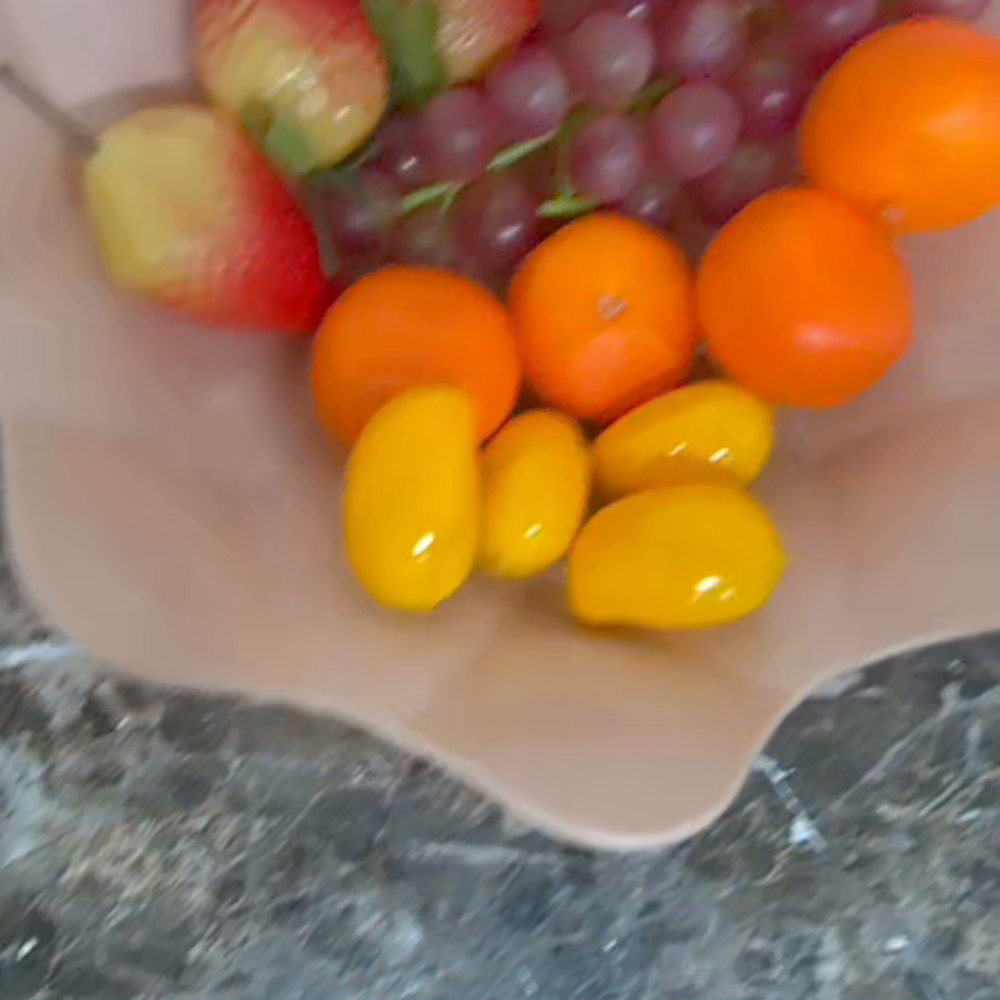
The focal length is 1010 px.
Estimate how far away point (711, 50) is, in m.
0.209
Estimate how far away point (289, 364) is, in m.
0.222
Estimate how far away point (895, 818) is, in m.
0.236
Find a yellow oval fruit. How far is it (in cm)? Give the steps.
Position in the image: (674, 556)
Opposite edges: (570, 563), (785, 551)
Size in pixels = sqrt((785 - 570)**2 + (563 - 551)**2) = 215 px
Physical size ~ 4.0 cm
Depth = focal length * physical size / size in pixels = 1010 * 4.0 / 215 = 18.8 cm
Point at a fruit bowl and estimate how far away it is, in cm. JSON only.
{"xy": [943, 493], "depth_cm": 19.7}
